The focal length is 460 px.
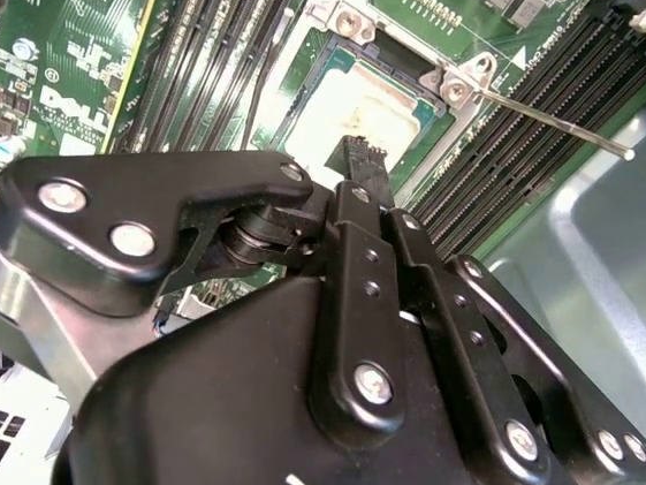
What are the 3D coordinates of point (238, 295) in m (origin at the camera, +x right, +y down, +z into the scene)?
(-0.045, 0.028, 0.244)

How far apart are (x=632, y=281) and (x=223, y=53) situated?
0.17 meters

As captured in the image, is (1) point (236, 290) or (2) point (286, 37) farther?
(1) point (236, 290)

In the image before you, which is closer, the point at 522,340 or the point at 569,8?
the point at 522,340

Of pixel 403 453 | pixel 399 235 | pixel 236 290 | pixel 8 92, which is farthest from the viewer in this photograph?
pixel 236 290

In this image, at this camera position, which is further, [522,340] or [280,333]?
[522,340]

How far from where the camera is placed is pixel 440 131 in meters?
0.19

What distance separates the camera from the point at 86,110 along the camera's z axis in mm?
186

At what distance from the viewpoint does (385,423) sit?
6.4 cm

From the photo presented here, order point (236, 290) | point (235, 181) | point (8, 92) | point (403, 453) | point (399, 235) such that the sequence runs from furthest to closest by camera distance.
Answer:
point (236, 290) > point (8, 92) > point (399, 235) > point (235, 181) > point (403, 453)

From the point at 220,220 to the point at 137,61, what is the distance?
0.248 ft

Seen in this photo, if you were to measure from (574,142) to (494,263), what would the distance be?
0.212ft

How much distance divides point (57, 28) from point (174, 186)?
12.3 cm

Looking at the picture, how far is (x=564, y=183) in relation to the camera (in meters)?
0.20

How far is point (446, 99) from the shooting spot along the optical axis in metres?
0.17

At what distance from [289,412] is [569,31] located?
0.17 metres

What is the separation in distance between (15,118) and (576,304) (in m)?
0.24

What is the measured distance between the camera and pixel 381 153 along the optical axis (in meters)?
0.18

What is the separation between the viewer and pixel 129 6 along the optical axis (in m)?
0.16

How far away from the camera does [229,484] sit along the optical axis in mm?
53

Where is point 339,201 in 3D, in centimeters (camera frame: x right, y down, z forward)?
(0.4, -1.1, 12.4)

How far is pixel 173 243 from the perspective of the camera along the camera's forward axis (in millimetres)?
78

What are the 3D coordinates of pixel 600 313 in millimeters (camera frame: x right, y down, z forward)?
(98, 25, 159)
